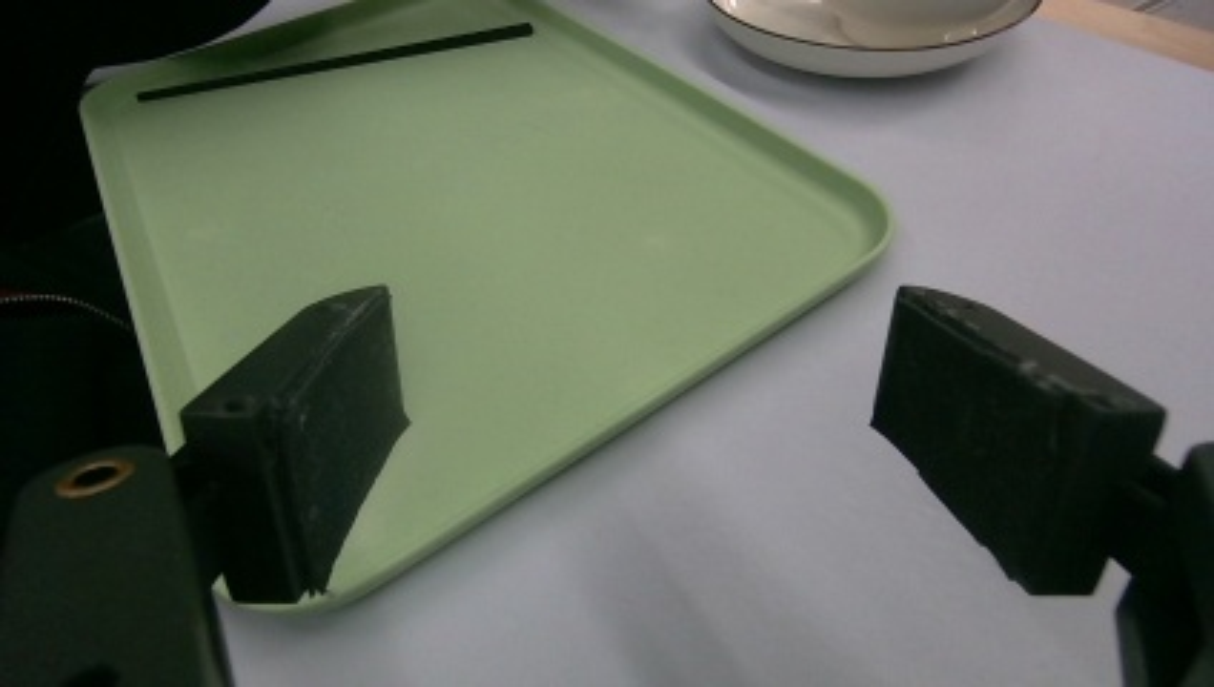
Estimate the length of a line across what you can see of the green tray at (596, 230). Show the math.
Real span ≈ 27.4 cm
Opposite edges: (156, 389), (658, 68)
Apparent span = √((658 − 156)² + (389 − 68)²) = 596 px
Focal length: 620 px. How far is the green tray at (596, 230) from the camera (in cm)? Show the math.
Distance from the camera = focal length × real span / apparent span = 620 × 27.4 / 596 = 28.5 cm
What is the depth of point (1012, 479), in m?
0.08
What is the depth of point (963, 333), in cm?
8.4
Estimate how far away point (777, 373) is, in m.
0.21
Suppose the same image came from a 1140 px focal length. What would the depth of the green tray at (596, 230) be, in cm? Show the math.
Distance from the camera = focal length × real span / apparent span = 1140 × 27.4 / 596 = 52.4 cm
